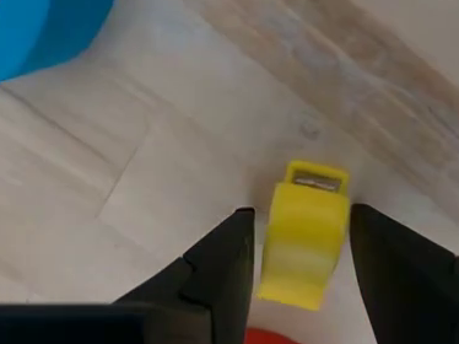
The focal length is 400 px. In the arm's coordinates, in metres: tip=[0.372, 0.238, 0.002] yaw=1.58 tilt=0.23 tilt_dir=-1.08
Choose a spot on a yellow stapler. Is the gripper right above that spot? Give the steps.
Yellow stapler: pixel (301, 231)
Spot straight below the gripper: (301, 221)
Gap right in the image: about 0.001 m
Gap up in the image: about 0.007 m, after correcting for the viewing angle (in raw pixels, the point is below the landing spot)
Image right, in the arm's axes = (cos(yaw), sin(yaw)) = (cos(1.58), sin(1.58)) = (-0.009, 1.000)
Image up, in the arm's axes = (-sin(yaw), cos(yaw)) = (-1.000, -0.009)
Move = gap right * image right + gap up * image up = 0.001 * (-0.009, 1.000) + 0.007 * (-1.000, -0.009) = (-0.007, 0.001) m
New position = tip + move = (0.372, 0.238) + (-0.007, 0.001) = (0.365, 0.239) m
Distance to move = sqrt((-0.007)^2 + 0.001^2) = 0.007 m
Lined up (within 0.02 m)? 0.007 < 0.02, so yes
